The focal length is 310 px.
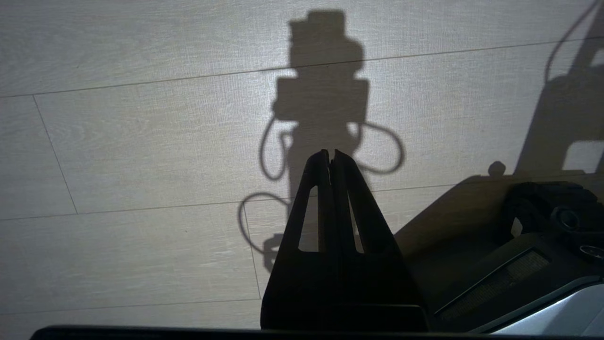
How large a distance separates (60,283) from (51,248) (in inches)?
2.99

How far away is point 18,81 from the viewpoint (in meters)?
0.447

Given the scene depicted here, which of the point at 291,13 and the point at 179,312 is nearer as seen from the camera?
the point at 291,13

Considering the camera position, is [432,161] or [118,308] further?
[118,308]

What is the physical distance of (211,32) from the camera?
0.418m

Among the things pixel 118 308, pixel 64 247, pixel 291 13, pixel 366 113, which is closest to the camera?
pixel 291 13

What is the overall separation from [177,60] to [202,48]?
0.131 ft

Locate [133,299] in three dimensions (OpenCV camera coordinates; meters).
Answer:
(-0.320, 0.238, 0.575)

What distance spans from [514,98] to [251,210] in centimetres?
42.9

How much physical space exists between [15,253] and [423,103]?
2.440 feet

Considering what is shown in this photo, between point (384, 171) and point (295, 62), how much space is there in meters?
0.212

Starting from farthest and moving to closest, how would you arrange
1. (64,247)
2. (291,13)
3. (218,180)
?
(64,247), (218,180), (291,13)

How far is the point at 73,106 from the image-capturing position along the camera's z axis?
17.98 inches

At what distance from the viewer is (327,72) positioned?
17.05 inches

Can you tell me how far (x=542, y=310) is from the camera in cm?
25.6

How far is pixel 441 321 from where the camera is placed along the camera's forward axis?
12.53 inches

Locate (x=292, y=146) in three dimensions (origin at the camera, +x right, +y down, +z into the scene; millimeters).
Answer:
(-16, -42, 468)

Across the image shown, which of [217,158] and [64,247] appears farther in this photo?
[64,247]

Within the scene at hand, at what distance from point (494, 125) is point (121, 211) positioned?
0.608 m

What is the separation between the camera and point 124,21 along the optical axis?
1.366 ft

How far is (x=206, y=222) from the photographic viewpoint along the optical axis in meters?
0.515

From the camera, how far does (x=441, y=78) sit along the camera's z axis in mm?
432

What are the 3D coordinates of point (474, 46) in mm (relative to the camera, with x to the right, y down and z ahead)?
(235, -174, 417)
